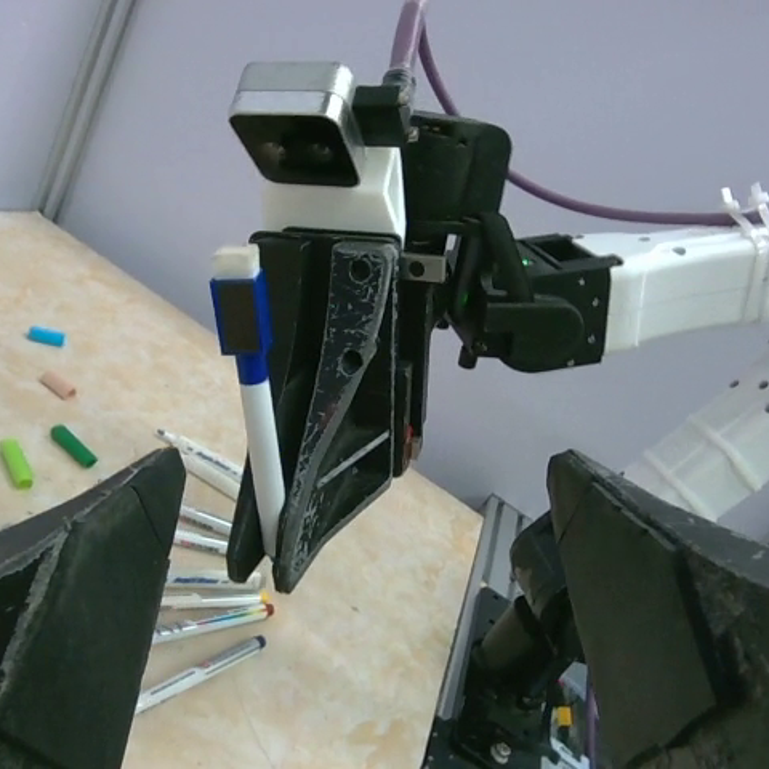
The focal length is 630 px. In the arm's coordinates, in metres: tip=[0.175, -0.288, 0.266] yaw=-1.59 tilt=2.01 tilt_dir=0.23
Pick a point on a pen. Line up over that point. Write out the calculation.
Pen: pixel (229, 657)
Going straight down, the gripper lands: below the image
Error right in the image ≈ 0.025 m
Error up in the image ≈ 0.167 m
Image right, in the arm's axes = (cos(yaw), sin(yaw)) = (cos(-1.59), sin(-1.59)) = (-0.019, -1.000)
Image up, in the arm's axes = (-sin(yaw), cos(yaw)) = (1.000, -0.019)
Move = error right × image right + error up × image up = 0.025 × (-0.019, -1.000) + 0.167 × (1.000, -0.019) = (0.167, -0.028) m
Goal = tip + move = (0.175, -0.288) + (0.167, -0.028) = (0.342, -0.316) m
Length of the move = √(0.167² + (-0.028)²) = 0.169 m
Lined up before the move (within 0.02 m)? 0.169 ≥ 0.02, so no
